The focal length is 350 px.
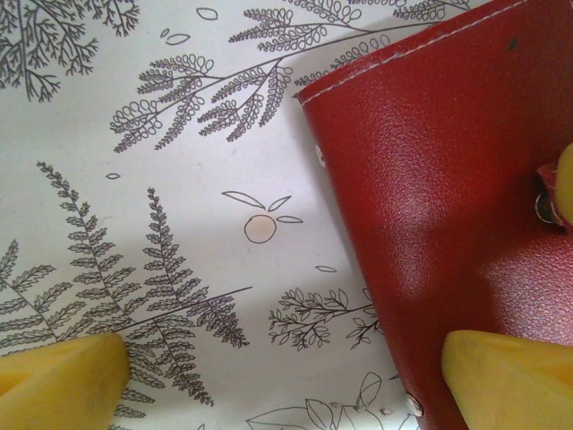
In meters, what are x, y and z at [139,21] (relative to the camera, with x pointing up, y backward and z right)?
(0.050, -0.089, -0.039)

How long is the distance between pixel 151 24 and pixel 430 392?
12.1cm

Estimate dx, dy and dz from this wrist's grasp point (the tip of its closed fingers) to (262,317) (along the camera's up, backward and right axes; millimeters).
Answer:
(6, -3, -9)

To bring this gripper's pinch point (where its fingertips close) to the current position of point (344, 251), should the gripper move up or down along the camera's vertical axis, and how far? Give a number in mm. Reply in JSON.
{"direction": "up", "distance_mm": 24}

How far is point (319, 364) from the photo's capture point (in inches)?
3.89

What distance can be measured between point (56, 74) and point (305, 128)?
0.214 feet

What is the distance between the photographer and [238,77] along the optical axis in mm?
92

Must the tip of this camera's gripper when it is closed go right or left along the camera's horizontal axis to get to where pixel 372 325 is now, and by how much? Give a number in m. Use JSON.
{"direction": "right", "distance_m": 0.022}

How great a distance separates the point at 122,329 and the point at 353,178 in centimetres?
7.3

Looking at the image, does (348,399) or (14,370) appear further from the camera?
(348,399)

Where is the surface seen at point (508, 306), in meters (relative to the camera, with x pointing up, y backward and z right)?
(-0.023, -0.087, 0.055)

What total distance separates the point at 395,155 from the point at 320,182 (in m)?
0.022

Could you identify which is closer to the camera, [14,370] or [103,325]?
[14,370]

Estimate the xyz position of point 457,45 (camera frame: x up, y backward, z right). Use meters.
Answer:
(0.038, -0.077, 0.037)

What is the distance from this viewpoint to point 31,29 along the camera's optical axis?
0.087 meters

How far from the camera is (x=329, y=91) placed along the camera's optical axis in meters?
0.079

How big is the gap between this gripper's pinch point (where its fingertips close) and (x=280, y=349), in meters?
0.007

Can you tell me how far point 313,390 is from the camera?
0.325ft

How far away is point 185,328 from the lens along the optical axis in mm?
95

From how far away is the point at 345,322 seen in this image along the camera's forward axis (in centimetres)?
9.9

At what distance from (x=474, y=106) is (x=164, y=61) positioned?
7.7 cm

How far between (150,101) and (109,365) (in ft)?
0.223

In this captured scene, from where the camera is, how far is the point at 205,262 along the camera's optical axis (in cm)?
9.4

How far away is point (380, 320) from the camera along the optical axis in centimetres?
9.2
